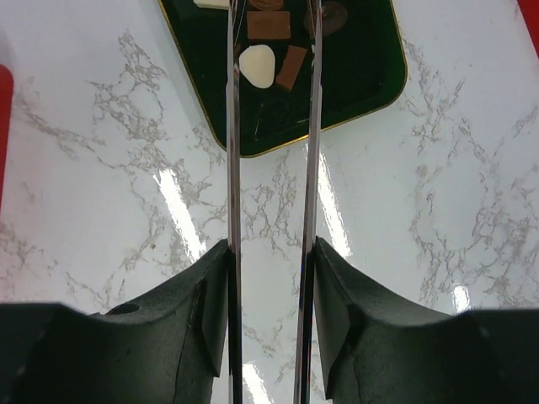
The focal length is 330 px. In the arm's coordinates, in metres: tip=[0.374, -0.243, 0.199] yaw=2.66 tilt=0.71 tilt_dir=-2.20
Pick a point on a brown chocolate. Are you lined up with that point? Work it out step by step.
Brown chocolate: pixel (264, 24)
Going straight down, the gripper lands at: (249, 190)
Offset right in the image ≈ 0.013 m
Offset up in the image ≈ 0.141 m
Image right, in the arm's axes = (cos(yaw), sin(yaw)) = (cos(2.66), sin(2.66)) = (-0.886, 0.463)
Image up, in the arm's axes = (-sin(yaw), cos(yaw)) = (-0.463, -0.886)
Move = offset right × image right + offset up × image up = 0.013 × (-0.886, 0.463) + 0.141 × (-0.463, -0.886) = (-0.077, -0.119) m
Target = tip + move = (0.374, -0.243) + (-0.077, -0.119) = (0.297, -0.362) m
Distance to move = √((-0.077)² + (-0.119)²) = 0.142 m
Lined up (within 0.02 m)? 0.142 ≥ 0.02, so no
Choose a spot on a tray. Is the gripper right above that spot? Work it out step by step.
Tray: pixel (364, 63)
Going straight down, the gripper lands at: (249, 190)
Offset right in the image ≈ 0.107 m
Offset up in the image ≈ 0.118 m
Image right, in the arm's axes = (cos(yaw), sin(yaw)) = (cos(2.66), sin(2.66)) = (-0.886, 0.463)
Image up, in the arm's axes = (-sin(yaw), cos(yaw)) = (-0.463, -0.886)
Move = offset right × image right + offset up × image up = 0.107 × (-0.886, 0.463) + 0.118 × (-0.463, -0.886) = (-0.149, -0.055) m
Target = tip + move = (0.374, -0.243) + (-0.149, -0.055) = (0.225, -0.298) m
Distance to move = √((-0.149)² + (-0.055)²) = 0.159 m
Lined up (within 0.02 m)? 0.159 ≥ 0.02, so no
